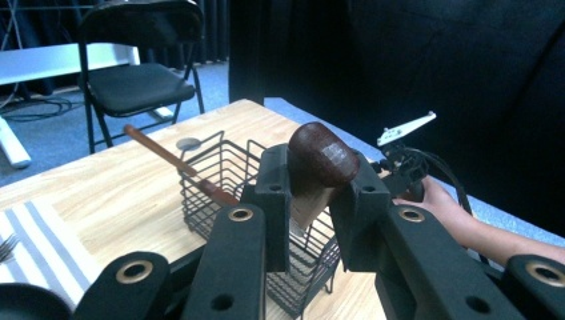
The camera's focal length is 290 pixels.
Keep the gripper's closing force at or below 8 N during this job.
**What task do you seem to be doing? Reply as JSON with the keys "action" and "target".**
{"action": "moving a brown-handled item into or out of a container", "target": "black wire basket"}

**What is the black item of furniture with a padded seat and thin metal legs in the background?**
It is a folding chair.

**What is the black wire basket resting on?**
The light wooden table

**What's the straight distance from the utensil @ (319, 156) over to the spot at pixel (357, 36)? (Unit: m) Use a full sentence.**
The spot at pixel (357, 36) lies at a distance from the utensil @ (319, 156) of about 1.45 m.

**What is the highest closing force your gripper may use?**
The closing force may be at most 8 N.

